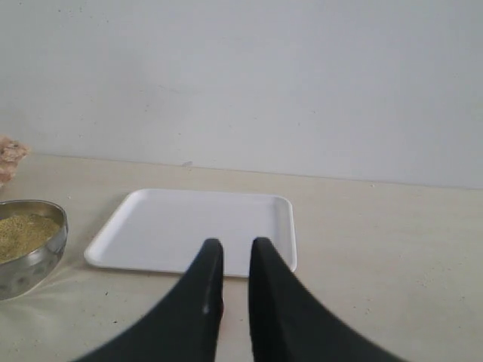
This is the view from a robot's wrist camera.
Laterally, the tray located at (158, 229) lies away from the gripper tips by 11.0 cm to the left.
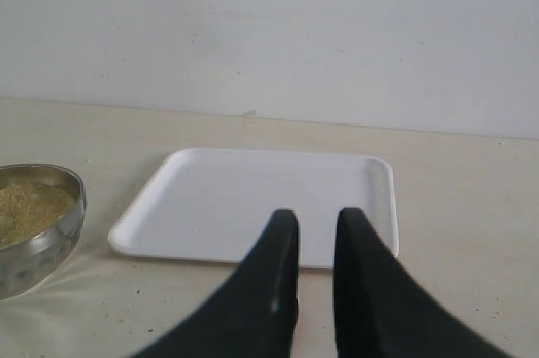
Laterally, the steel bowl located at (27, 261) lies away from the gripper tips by 21.1 cm to the left.
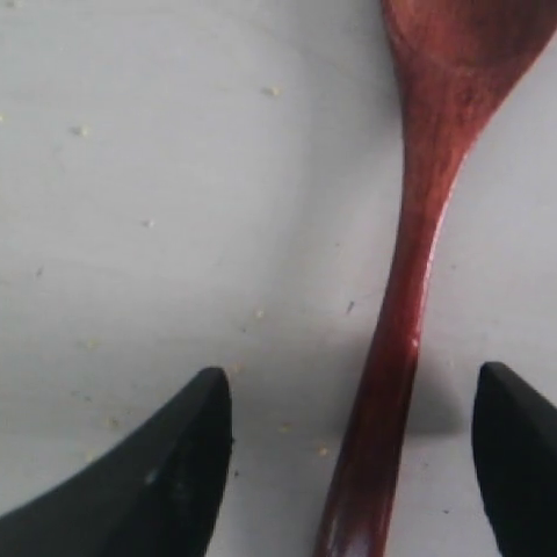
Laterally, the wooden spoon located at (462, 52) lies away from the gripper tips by 2.2 cm to the right.
